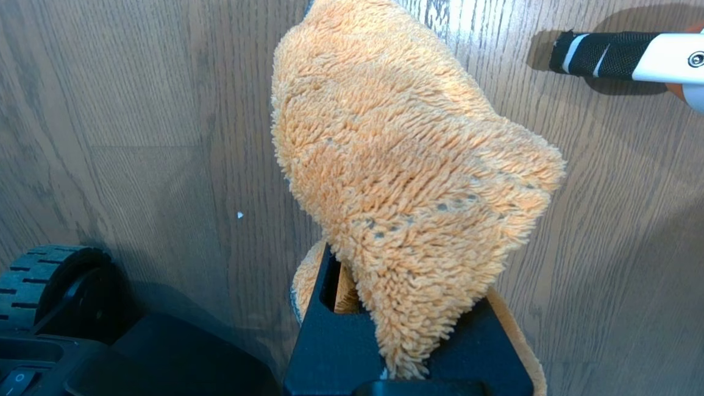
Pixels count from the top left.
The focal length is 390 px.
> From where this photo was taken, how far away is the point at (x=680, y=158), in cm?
41.2
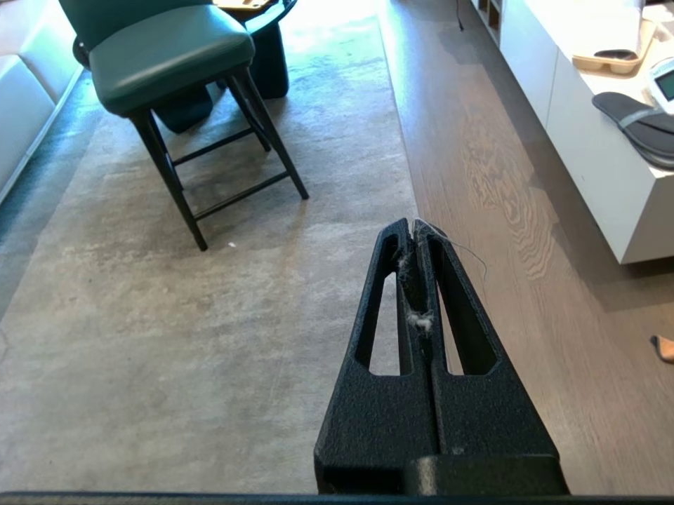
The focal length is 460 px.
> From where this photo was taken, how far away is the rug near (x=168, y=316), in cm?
147.1
